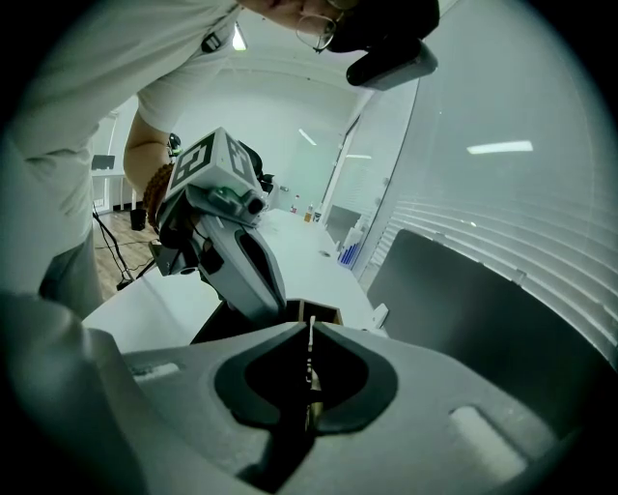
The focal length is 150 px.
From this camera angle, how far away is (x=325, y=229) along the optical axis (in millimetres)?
1491

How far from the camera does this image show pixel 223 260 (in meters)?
0.10

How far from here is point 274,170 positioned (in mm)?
2812

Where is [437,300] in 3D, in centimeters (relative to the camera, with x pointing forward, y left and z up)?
(22.1, -25.2, -10.4)

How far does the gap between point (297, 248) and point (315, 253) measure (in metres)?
0.10

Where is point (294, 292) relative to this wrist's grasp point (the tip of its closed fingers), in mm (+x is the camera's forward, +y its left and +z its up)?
(311, 35, -81)

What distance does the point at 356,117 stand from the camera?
159.8 centimetres

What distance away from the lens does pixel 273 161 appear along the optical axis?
2.75 metres

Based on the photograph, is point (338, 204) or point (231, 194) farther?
point (338, 204)

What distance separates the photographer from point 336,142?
7.902 ft

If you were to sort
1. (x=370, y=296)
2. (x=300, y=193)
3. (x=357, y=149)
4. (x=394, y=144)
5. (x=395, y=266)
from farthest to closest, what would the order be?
(x=300, y=193) → (x=357, y=149) → (x=394, y=144) → (x=370, y=296) → (x=395, y=266)

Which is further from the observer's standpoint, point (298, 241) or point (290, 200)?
point (290, 200)

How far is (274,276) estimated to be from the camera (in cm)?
13.5

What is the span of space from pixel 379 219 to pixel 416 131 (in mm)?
388

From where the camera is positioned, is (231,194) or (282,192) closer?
(231,194)

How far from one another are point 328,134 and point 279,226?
2510mm

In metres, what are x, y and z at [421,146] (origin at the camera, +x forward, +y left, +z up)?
(0.367, -0.386, 0.346)

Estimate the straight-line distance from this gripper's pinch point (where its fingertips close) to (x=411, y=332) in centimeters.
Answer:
30.2

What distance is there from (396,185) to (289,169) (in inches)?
108.39

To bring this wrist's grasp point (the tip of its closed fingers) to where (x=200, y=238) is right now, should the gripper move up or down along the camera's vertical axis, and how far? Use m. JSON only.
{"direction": "up", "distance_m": 0.060}

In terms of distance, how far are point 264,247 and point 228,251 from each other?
0.07 m

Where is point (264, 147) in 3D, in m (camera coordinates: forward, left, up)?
(2.656, 0.952, 2.105)

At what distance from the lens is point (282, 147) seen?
2.63 metres

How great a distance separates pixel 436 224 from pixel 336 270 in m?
0.44

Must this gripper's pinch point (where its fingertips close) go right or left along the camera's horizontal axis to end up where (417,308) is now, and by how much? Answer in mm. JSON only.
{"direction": "right", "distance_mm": 243}

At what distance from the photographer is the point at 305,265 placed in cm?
60.6

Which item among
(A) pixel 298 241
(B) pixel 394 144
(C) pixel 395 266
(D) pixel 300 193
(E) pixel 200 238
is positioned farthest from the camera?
(D) pixel 300 193
